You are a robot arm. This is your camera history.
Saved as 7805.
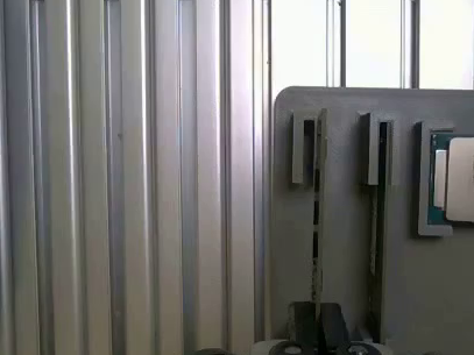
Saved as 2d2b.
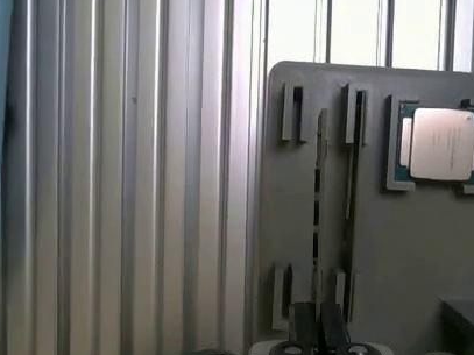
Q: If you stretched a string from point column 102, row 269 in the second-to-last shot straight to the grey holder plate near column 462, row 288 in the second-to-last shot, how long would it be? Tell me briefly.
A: roughly 19.4 cm
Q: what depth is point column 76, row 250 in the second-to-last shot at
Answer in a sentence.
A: It's roughly 25.7 cm from the lens.
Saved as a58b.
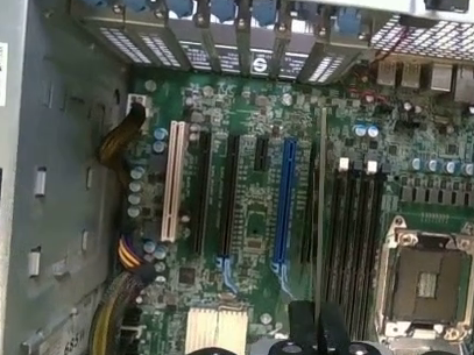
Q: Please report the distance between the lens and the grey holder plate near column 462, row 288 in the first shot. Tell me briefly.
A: Maybe 23.2 cm.
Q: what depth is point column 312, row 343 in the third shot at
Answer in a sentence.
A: The depth is 11.6 cm.
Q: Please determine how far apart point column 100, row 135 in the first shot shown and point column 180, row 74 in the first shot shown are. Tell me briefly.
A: Approximately 5.4 cm.
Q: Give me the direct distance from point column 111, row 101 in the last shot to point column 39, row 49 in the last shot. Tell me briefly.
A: Estimated: 10.9 cm.
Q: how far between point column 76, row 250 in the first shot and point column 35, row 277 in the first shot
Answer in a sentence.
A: I get 2.7 cm.
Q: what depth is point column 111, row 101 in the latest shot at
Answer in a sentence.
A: That's 31.9 cm.
